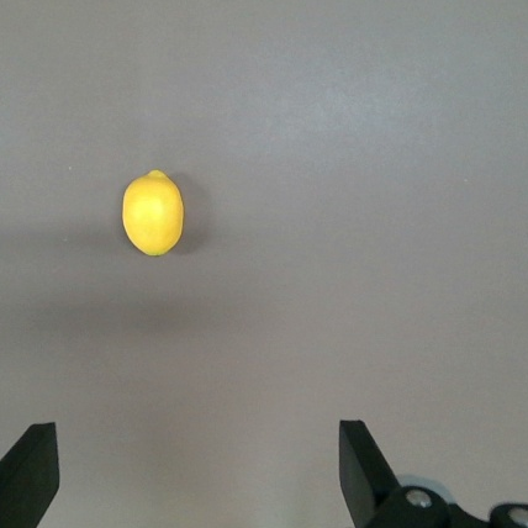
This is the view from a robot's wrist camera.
<question>What is the true length of the lemon located at (151, 199), not its size in pixels? Tell me briefly.</question>
<answer>The maximum extent of the lemon located at (151, 199) is roughly 3.5 inches.</answer>
<question>Is the lemon located at (151, 199) more than 2 inches in width?</question>
<answer>yes</answer>
<question>Range to the lemon located at (151, 199)? Tell me briefly.</question>
<answer>The z-distance from the camera to the lemon located at (151, 199) is 19.2 inches.</answer>
